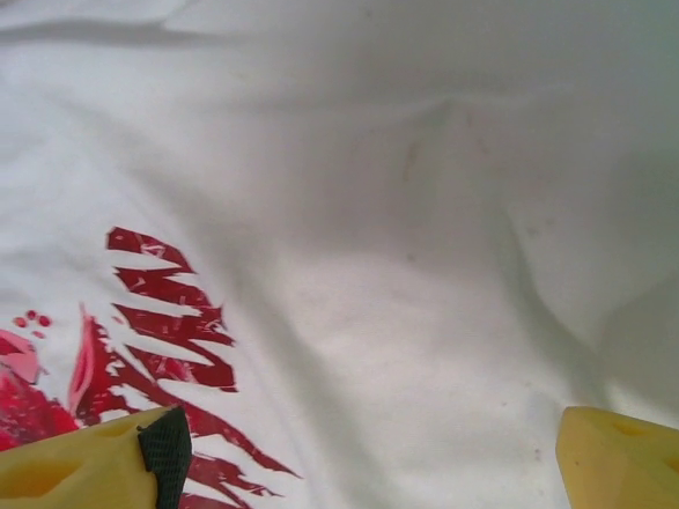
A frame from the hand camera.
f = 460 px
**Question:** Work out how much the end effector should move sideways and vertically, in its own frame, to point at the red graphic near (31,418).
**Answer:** left 14.4 cm and down 7.2 cm

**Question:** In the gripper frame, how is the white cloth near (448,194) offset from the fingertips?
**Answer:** right 2.0 cm, up 3.6 cm and forward 4.5 cm

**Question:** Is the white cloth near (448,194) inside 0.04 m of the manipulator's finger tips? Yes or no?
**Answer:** no

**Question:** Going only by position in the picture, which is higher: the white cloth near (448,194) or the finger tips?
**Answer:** the white cloth near (448,194)

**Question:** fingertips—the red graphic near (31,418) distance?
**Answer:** 17.8 cm

